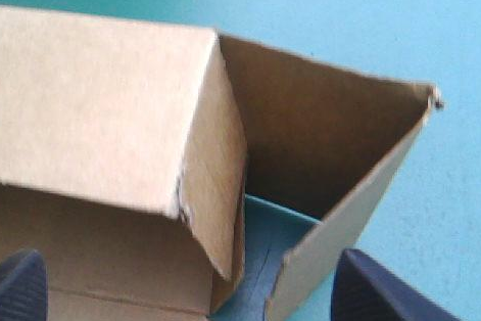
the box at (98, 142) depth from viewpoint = 21.9 cm.
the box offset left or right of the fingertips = Left by 3.7 cm.
